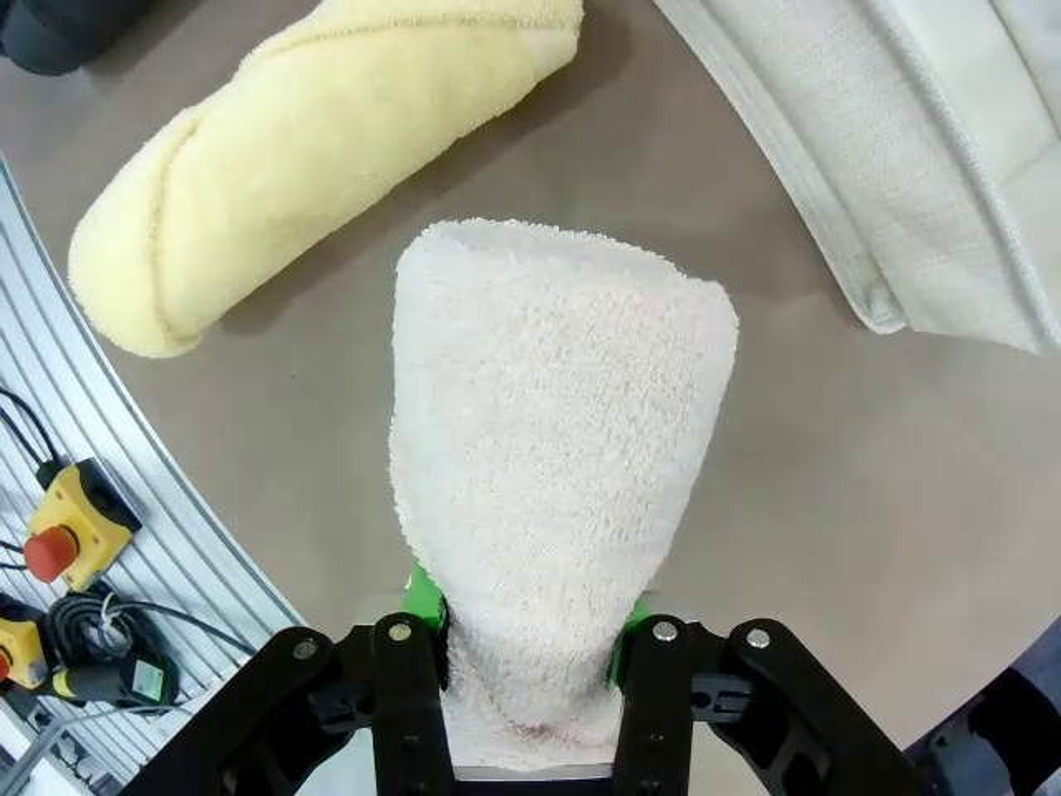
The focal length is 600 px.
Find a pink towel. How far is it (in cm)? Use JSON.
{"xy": [556, 481], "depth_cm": 9.8}
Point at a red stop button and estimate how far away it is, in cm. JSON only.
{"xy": [67, 499], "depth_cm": 37.2}
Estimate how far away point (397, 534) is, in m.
0.280
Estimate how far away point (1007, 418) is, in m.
0.276
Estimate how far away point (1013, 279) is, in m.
0.145
